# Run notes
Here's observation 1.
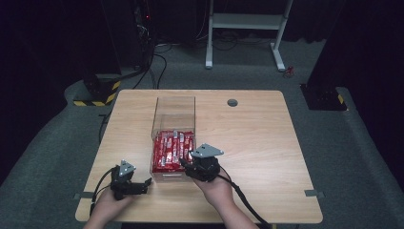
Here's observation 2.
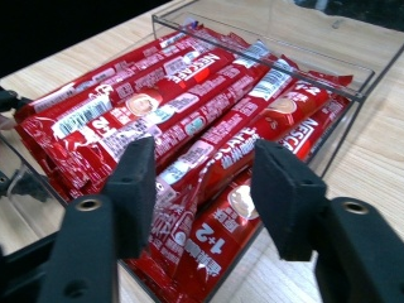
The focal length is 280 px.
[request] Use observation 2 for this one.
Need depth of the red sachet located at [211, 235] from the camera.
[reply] 11.4 cm, roughly.
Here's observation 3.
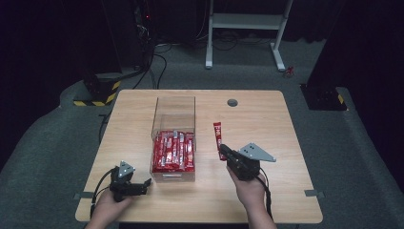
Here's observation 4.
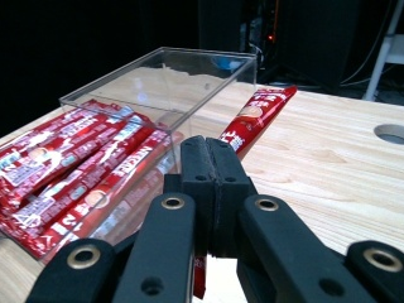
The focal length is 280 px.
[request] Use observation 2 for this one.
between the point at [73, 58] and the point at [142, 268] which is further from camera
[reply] The farther one is the point at [73, 58].
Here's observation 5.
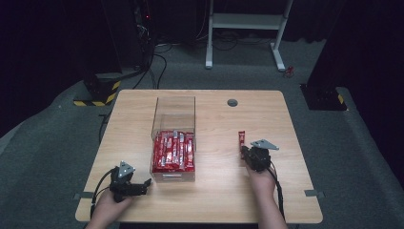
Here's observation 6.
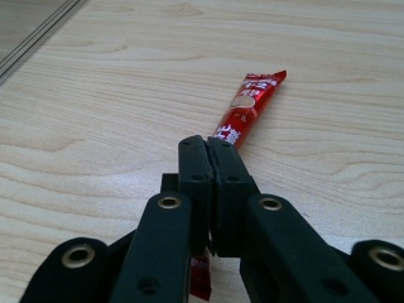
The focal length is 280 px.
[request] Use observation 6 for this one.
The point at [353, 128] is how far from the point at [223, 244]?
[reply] Roughly 11.8 cm.
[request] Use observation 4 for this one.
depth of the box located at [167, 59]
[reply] I'd estimate 41.1 cm.
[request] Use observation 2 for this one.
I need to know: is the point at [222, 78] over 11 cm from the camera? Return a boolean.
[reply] True
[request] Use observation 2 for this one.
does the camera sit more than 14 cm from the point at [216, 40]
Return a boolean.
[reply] True
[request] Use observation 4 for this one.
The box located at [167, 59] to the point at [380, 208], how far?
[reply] The distance is about 32.6 cm.
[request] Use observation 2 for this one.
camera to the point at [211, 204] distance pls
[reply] That's 12.0 cm.
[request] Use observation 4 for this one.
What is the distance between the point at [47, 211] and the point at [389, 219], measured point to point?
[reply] 30.0 cm or so.
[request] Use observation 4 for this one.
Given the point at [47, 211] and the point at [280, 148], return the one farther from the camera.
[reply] The point at [280, 148] is further.
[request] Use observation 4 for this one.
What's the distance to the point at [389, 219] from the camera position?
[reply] Roughly 27.3 cm from the viewpoint.
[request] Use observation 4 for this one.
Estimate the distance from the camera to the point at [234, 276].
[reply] Roughly 23.4 cm from the viewpoint.
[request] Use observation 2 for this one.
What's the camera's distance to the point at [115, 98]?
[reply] I'd estimate 14.8 cm.
